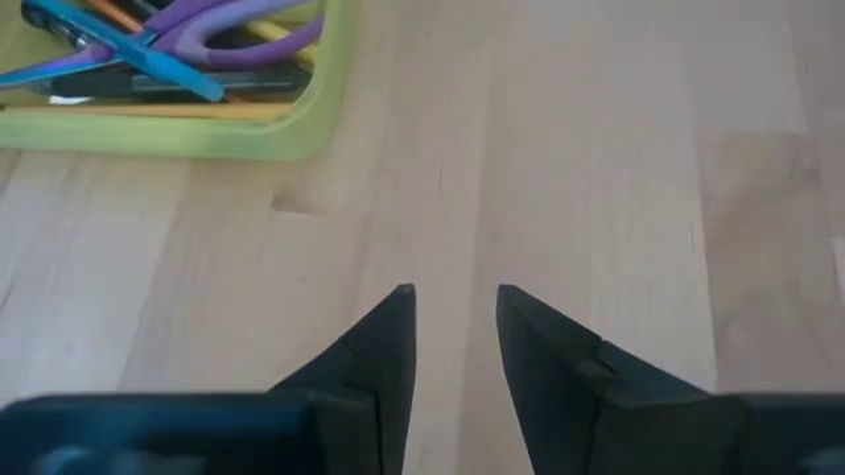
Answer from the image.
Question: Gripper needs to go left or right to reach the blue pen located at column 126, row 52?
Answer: Left, no doubt.

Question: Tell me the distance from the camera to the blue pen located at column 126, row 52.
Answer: The blue pen located at column 126, row 52 sits about 20.2 centimeters away.

